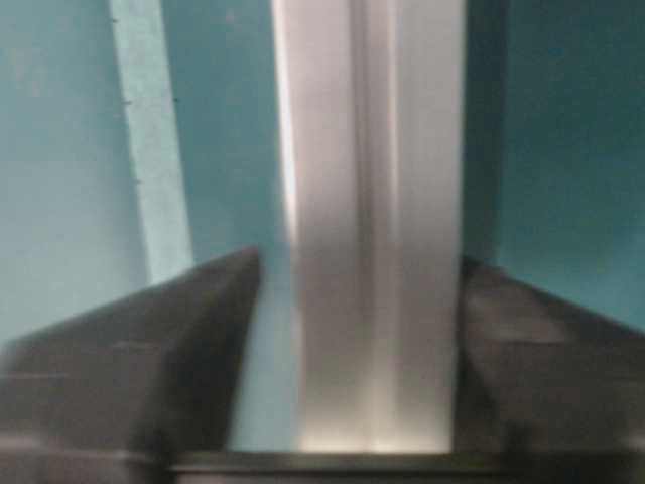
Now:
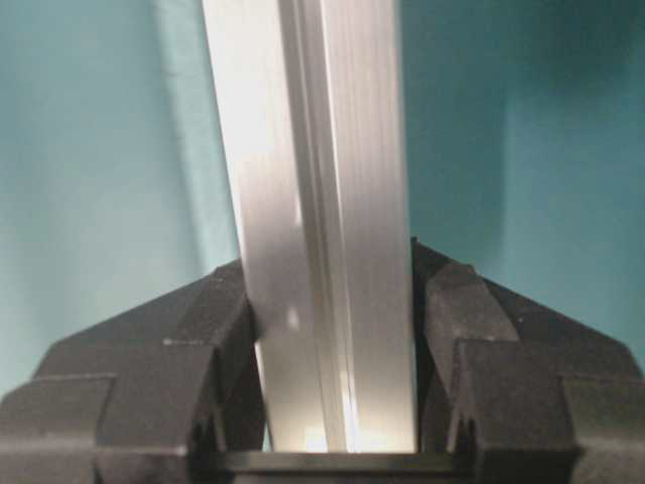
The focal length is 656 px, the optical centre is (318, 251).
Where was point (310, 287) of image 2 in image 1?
moved
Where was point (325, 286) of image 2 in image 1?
moved
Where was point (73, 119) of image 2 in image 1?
out of view
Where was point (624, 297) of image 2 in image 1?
out of view
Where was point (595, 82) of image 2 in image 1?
out of view
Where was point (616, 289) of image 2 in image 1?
out of view
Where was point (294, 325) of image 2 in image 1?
moved
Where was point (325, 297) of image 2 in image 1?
moved
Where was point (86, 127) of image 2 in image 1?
out of view
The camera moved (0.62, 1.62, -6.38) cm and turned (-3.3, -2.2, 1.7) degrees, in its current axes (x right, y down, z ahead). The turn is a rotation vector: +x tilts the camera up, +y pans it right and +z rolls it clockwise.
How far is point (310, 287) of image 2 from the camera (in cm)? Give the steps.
Match in image 1: it moved, so can't triangulate
Depth ≈ 11.6 cm
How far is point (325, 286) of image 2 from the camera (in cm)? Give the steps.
Match in image 1: it moved, so can't triangulate
Depth ≈ 12.1 cm
